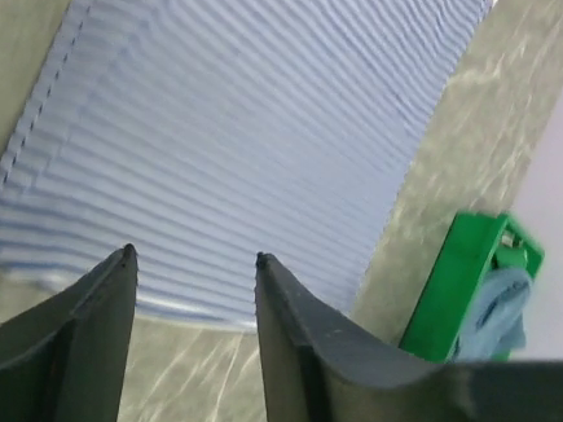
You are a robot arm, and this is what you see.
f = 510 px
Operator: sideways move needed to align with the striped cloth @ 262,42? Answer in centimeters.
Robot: Just about 3.5 centimeters right.
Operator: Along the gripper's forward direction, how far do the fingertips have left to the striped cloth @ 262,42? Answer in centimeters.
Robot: The striped cloth @ 262,42: 22.5 centimeters.
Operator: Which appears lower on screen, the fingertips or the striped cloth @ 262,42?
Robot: The fingertips are lower in the picture.
